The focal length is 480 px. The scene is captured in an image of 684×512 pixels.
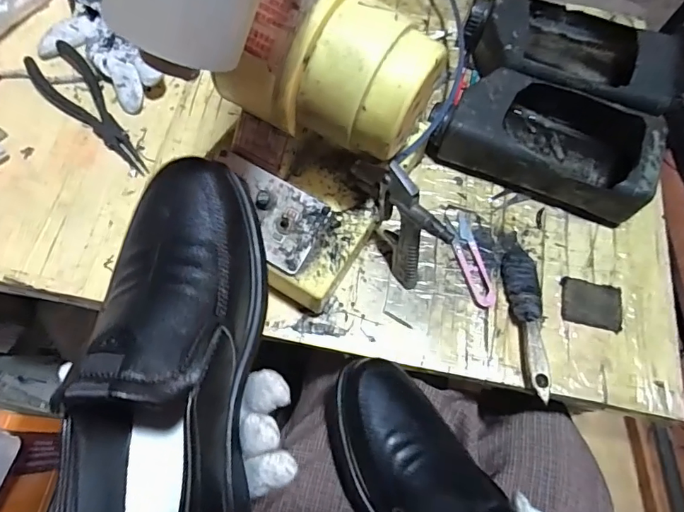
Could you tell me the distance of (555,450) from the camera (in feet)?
1.500

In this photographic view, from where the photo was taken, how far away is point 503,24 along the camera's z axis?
20.90 inches

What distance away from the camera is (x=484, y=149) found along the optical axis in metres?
0.484

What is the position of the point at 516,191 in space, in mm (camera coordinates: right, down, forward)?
(190, -70, 528)

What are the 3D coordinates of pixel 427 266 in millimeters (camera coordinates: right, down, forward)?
(84, 10, 481)

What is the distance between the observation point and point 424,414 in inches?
15.70

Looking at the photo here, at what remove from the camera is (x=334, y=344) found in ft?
1.457

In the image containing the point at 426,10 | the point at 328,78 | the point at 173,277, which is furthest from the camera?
the point at 426,10

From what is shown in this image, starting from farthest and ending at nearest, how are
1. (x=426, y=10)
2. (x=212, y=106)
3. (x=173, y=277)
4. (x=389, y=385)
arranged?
1. (x=426, y=10)
2. (x=212, y=106)
3. (x=389, y=385)
4. (x=173, y=277)

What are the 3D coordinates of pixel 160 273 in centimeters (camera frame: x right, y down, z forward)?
(-10.0, 1.0, 26.3)

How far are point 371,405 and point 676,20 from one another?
0.840m

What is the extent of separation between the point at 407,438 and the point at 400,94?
0.831 ft

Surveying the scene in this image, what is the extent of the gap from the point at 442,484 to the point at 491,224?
0.871 ft

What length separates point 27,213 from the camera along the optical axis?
18.62 inches

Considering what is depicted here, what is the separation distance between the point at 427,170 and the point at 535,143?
0.129m

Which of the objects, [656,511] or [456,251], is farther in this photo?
[656,511]

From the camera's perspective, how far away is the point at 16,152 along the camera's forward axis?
0.496m

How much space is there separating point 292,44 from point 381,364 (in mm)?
264

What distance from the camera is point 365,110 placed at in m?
0.327

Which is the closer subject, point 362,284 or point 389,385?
point 389,385

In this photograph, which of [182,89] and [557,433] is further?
[182,89]

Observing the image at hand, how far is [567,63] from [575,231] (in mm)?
233

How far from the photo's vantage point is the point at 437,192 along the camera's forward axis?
51.8 centimetres
